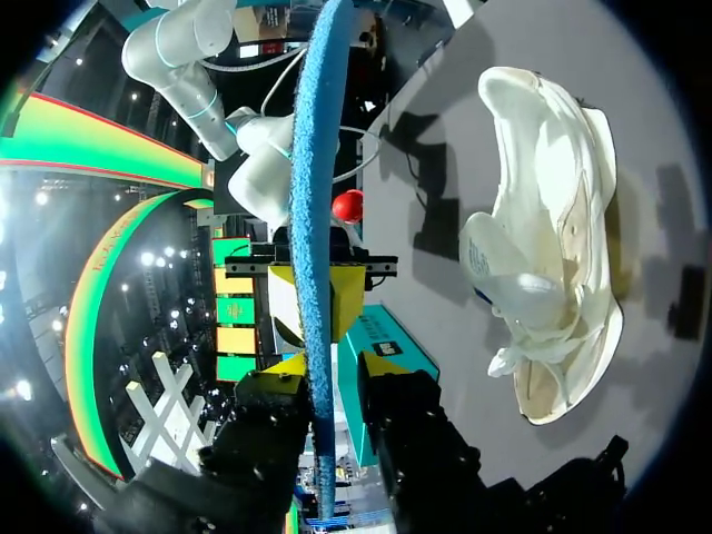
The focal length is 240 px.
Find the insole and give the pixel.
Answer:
(316, 221)

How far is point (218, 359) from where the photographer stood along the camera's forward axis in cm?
628.8

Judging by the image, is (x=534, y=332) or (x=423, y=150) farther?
(x=423, y=150)

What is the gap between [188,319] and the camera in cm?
591.8

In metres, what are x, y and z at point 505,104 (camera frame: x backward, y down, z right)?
(-0.106, -0.111, 0.110)

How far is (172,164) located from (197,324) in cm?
484.5

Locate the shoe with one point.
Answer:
(544, 257)

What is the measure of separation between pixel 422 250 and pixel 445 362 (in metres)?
0.222

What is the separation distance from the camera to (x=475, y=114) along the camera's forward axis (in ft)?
0.808

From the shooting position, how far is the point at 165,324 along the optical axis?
4.797 metres

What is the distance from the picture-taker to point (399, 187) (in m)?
0.550

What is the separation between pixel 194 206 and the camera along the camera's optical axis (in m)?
5.836

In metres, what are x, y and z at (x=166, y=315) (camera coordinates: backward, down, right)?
(-4.894, 1.368, -4.847)

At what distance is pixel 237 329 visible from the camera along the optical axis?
665.0cm

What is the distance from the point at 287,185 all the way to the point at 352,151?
225.1 cm

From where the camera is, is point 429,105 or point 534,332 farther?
point 429,105

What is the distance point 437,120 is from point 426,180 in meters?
0.123

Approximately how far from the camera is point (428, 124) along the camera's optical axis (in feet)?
1.236

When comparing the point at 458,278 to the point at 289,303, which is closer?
the point at 289,303
